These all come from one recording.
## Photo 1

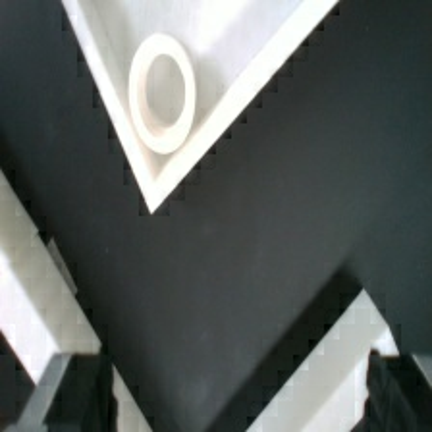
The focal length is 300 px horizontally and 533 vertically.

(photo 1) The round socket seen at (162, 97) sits 17.2 cm from the camera.
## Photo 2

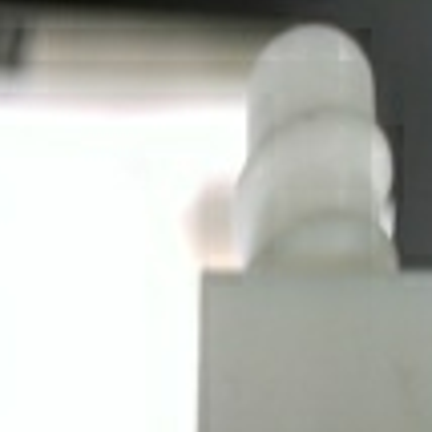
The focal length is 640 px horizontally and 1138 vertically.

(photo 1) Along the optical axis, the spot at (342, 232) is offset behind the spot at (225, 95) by 3.8 cm.
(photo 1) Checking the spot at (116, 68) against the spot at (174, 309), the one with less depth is the spot at (116, 68).
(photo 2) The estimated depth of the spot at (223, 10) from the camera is 17.6 cm.
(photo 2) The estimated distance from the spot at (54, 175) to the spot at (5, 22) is 2.6 cm.
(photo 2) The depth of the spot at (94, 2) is 17.3 cm.
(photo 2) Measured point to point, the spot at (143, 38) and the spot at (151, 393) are 6.2 cm apart.
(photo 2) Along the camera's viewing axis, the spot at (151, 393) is 19.8 cm out.
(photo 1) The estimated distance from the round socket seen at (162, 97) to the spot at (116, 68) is 2.6 cm.
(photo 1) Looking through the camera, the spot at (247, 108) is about 17.8 cm away.
